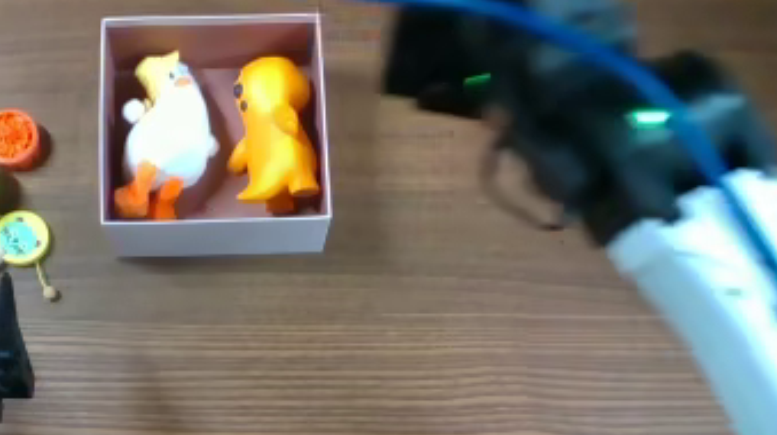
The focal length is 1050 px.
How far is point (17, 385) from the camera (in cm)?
72.3
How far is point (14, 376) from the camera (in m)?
0.707
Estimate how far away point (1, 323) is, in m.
0.710
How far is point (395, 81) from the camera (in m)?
0.639
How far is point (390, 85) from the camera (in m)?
0.640
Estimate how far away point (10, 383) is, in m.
0.718
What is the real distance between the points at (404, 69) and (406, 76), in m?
0.005
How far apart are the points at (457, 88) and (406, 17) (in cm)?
5.2
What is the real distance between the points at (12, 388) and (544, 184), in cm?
41.0
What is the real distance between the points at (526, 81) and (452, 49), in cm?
10.8
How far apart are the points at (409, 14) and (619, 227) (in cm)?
21.8
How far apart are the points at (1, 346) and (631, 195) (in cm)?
42.2
